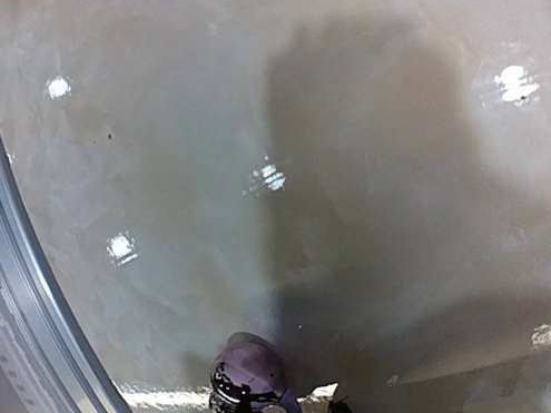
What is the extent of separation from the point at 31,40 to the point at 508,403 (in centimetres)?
18.0

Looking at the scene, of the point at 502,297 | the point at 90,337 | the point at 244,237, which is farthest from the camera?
the point at 90,337

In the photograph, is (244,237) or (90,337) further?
(90,337)

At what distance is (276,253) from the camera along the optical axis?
8.6cm

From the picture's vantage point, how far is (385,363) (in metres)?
0.082

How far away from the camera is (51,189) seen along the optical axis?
0.384 feet

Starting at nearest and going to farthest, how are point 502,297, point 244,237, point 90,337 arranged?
point 502,297
point 244,237
point 90,337

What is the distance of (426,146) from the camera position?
0.067 metres

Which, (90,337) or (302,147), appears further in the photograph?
(90,337)

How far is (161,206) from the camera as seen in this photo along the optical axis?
0.318ft

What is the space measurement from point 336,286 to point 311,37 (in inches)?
2.10

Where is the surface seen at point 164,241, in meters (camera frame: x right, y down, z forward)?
(-0.030, 0.009, 0.100)

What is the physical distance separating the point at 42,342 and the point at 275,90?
163 mm

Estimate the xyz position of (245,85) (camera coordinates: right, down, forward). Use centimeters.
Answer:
(-0.7, -2.6, 7.9)

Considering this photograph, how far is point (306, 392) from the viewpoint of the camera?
0.307 feet

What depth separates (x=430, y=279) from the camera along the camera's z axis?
7.3 cm

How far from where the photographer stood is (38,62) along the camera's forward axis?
10.6 centimetres

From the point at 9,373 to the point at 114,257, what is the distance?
0.577 ft

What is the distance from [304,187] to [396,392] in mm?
55

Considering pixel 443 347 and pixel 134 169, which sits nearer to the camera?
pixel 443 347

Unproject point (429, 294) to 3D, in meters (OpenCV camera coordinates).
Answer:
(0.032, 0.018, 0.074)

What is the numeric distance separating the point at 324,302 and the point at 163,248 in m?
0.046

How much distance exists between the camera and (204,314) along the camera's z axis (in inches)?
3.96
